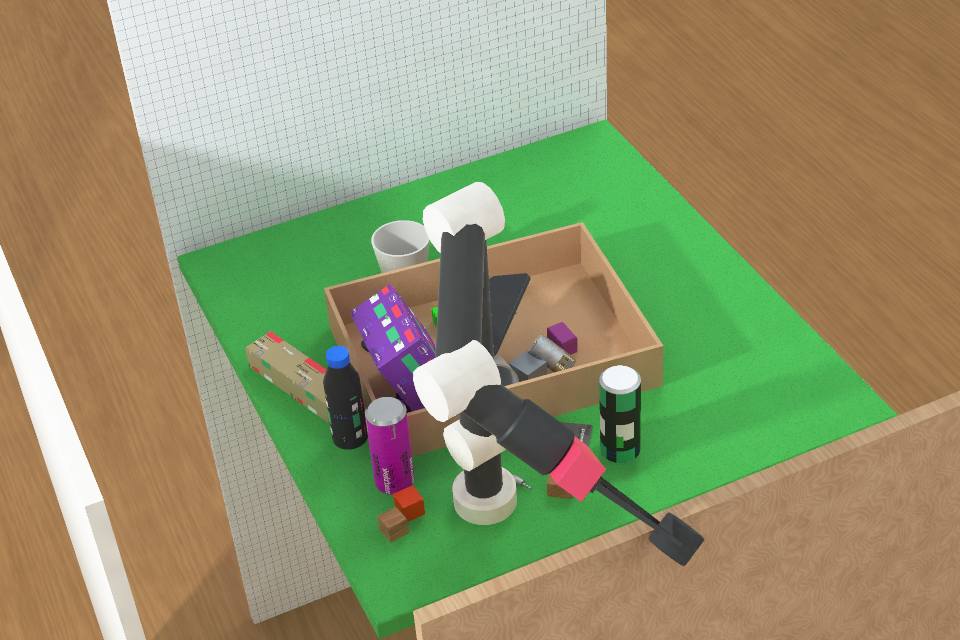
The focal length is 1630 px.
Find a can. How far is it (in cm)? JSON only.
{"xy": [620, 414], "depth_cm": 209.3}
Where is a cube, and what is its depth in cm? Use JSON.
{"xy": [393, 524], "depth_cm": 206.1}
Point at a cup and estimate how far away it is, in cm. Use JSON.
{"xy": [400, 245], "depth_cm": 246.9}
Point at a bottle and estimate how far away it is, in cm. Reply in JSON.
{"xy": [344, 400], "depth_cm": 214.7}
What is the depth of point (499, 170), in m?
2.676
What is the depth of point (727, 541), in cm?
183.4
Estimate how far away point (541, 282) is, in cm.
244.7
